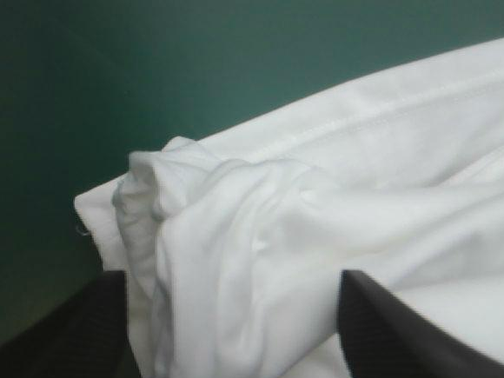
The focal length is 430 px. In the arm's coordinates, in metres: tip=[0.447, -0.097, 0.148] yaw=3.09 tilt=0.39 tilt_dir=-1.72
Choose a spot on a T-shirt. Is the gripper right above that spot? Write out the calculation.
T-shirt: pixel (375, 175)
Where the gripper would land: (229, 263)
Error right in the image ≈ 0.066 m
Error up in the image ≈ 0.036 m
Image right, in the arm's axes = (cos(yaw), sin(yaw)) = (cos(3.09), sin(3.09)) = (-0.999, 0.052)
Image up, in the arm's axes = (-sin(yaw), cos(yaw)) = (-0.052, -0.999)
Move = error right × image right + error up × image up = 0.066 × (-0.999, 0.052) + 0.036 × (-0.052, -0.999) = (-0.068, -0.033) m
Goal = tip + move = (0.447, -0.097) + (-0.068, -0.033) = (0.379, -0.130) m
Distance to move = √((-0.068)² + (-0.033)²) = 0.076 m
Lined up (within 0.02 m)? 0.076 ≥ 0.02, so no
